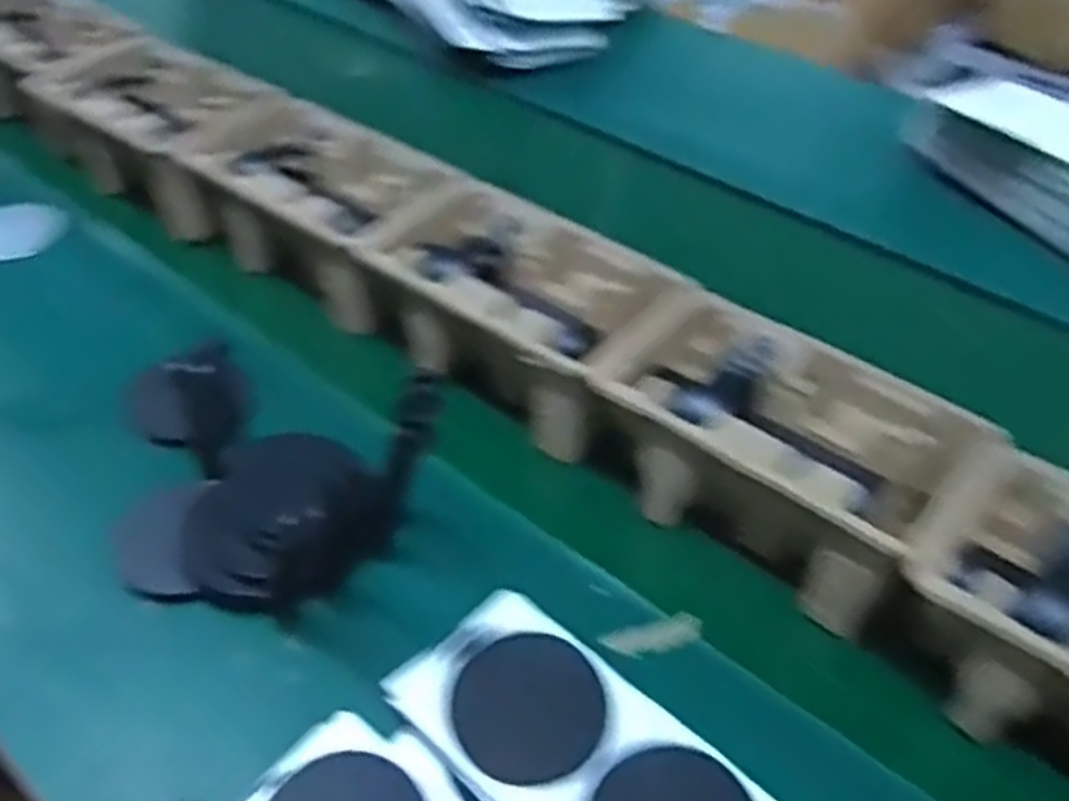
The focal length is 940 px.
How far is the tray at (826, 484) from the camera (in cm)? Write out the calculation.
Opposite edges: (606, 352), (917, 544)
Physical size ≈ 25.0 cm
Size in the image = √((917 − 606)² + (544 − 352)²) = 365 px
Distance = focal length × physical size / size in the image = 940 × 25.0 / 365 = 64.4 cm
